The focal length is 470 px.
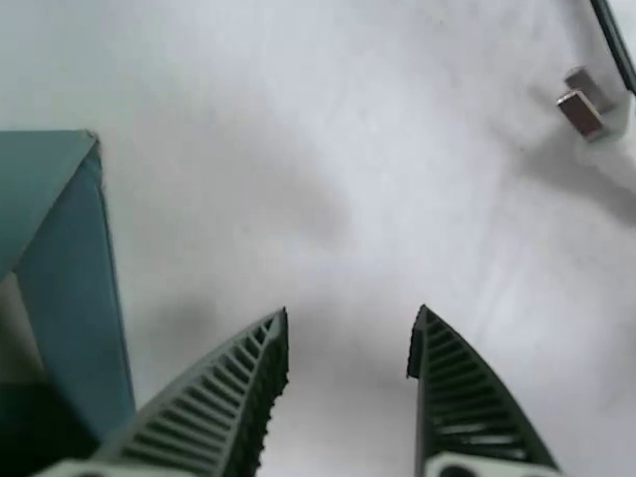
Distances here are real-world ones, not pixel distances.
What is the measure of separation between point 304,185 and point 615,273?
4.05 inches

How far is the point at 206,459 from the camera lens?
8.0cm

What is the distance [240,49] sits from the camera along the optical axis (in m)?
0.15

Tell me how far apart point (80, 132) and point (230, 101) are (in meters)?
0.06

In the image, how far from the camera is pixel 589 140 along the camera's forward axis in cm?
13.9

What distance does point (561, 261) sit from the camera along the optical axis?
0.491 feet

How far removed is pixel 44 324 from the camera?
18.2cm

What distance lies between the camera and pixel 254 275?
16.7cm

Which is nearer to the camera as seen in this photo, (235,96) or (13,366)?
(235,96)

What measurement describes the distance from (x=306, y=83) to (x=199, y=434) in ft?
0.35

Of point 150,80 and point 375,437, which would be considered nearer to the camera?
point 150,80

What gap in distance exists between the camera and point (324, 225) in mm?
158

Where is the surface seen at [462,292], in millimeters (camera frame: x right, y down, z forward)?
(48, 18, 157)

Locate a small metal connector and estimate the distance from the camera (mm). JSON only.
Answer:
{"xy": [582, 105], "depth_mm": 133}

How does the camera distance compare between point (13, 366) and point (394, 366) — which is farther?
point (13, 366)

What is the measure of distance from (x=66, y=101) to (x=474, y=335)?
16.1 centimetres

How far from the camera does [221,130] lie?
0.16m

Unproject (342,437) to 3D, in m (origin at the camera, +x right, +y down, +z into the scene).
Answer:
(0.009, 0.076, 0.178)
